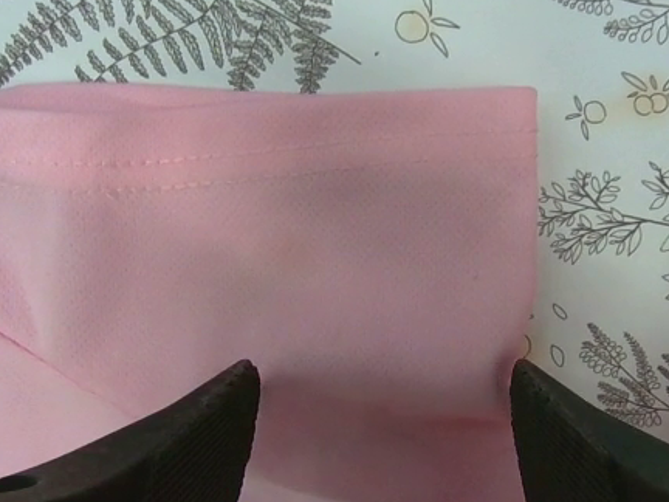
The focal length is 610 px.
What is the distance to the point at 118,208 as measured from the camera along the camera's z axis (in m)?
0.160

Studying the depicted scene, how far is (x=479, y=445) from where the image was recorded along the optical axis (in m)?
0.160

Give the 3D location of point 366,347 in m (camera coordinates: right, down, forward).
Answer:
(0.008, 0.025, 0.157)

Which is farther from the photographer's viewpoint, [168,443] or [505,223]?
[505,223]

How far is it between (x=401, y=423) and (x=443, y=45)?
0.099m

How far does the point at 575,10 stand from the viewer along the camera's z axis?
154 mm

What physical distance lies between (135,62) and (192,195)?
0.130ft

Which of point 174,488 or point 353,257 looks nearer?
point 174,488

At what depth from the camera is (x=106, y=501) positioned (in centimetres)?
7.1

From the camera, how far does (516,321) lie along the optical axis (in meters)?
0.156

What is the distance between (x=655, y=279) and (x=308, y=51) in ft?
0.359

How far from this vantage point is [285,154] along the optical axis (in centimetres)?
15.7

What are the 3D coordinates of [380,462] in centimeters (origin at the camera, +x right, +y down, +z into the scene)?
(1.2, 5.8, 16.2)

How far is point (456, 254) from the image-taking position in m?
0.155

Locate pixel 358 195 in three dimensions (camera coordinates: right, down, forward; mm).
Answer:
(6, -14, 156)

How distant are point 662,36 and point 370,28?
0.245 ft

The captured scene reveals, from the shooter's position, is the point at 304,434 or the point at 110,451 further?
the point at 304,434

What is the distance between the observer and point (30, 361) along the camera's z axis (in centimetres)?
16.9

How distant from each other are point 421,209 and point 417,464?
6.9 centimetres

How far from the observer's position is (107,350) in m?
0.164

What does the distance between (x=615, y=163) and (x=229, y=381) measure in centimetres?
11.1
